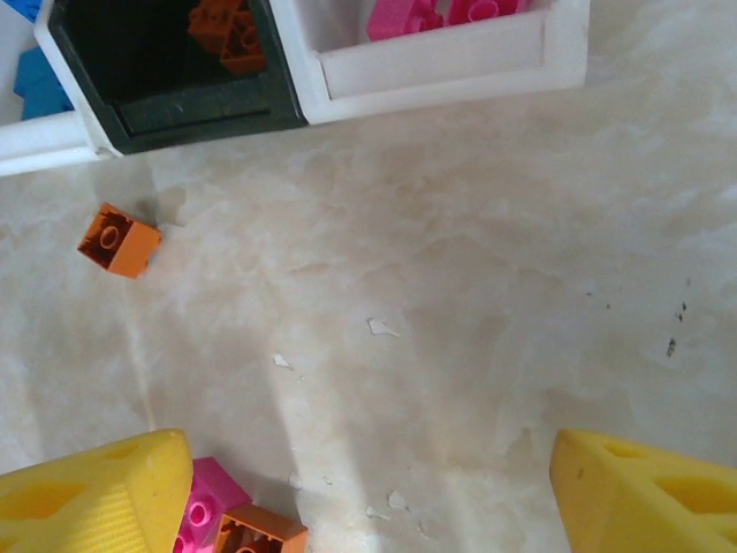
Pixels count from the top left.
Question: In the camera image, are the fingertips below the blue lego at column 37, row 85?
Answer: Yes.

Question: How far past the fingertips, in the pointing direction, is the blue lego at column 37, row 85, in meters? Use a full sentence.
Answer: The remaining forward travel before the fingers are even with the blue lego at column 37, row 85 is 0.250 meters.

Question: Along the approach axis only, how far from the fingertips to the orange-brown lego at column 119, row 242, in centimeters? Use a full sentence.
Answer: The fingertips would come level with the orange-brown lego at column 119, row 242 after a forward move of 16.6 centimeters.

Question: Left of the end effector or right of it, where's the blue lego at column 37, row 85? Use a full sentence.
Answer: With respect to the fingers, the blue lego at column 37, row 85 is located on the left.

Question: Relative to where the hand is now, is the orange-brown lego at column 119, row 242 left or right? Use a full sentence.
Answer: The lateral correction needed for the orange-brown lego at column 119, row 242 is to the left.

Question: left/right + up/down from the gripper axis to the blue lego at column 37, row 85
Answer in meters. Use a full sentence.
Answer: The sideways and vertical offset from the gripper's axis to the blue lego at column 37, row 85 is 0.215 meters to the left and 0.060 meters up.

